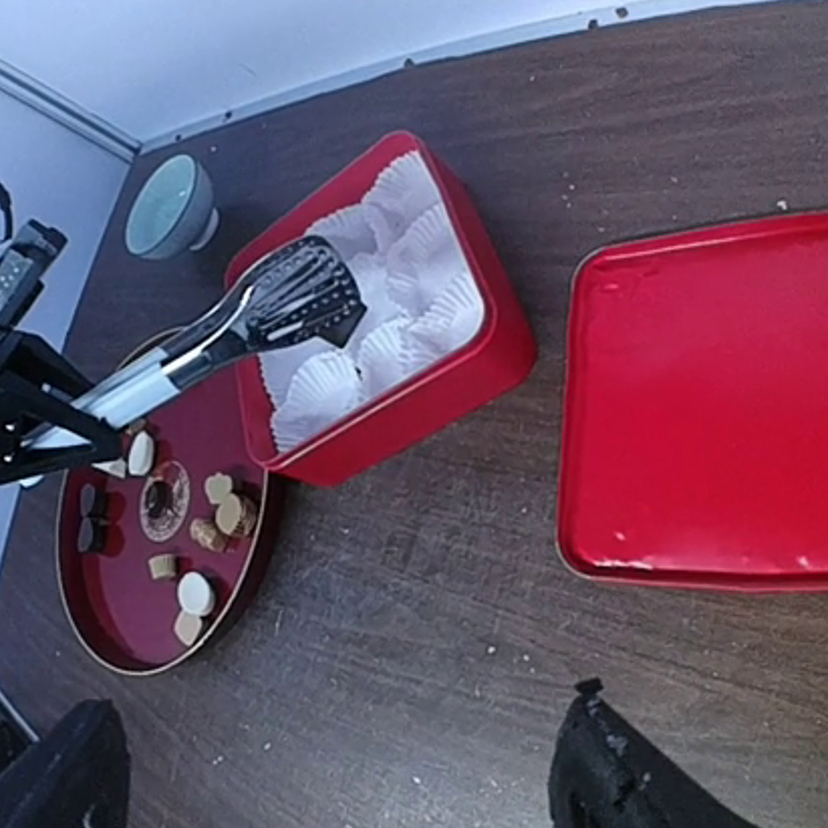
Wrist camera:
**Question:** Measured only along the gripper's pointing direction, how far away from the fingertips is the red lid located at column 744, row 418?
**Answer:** 0.198m ahead.

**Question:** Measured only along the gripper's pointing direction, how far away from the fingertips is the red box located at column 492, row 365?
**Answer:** 0.275m ahead.

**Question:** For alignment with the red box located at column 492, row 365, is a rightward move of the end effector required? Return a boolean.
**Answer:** True

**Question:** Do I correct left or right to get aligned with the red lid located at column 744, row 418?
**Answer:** Right, no doubt.

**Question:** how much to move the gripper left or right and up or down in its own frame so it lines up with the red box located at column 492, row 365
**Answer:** Move 0.088m right and 0.057m down.

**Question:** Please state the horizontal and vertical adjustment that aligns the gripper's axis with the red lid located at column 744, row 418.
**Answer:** You'd move 0.203m right and 0.051m down.

